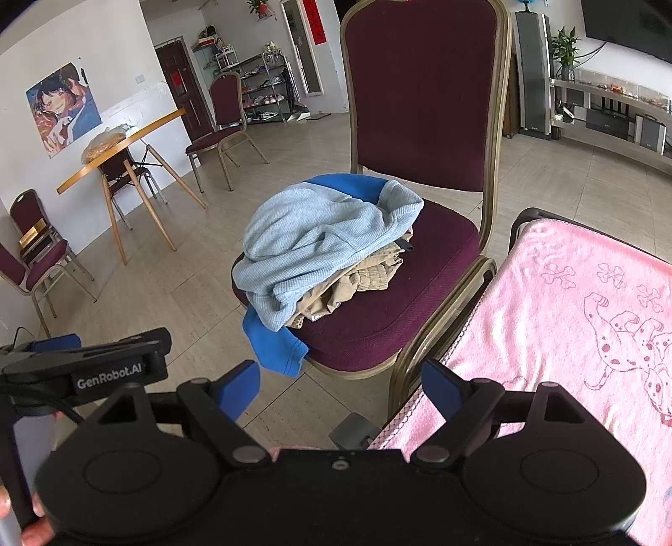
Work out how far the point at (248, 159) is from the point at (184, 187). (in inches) 39 inches.
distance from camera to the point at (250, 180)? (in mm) 2177 millimeters.
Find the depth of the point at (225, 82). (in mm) 1922 millimeters.
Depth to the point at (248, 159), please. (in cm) 266 centimeters.
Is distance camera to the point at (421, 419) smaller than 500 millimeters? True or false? True.
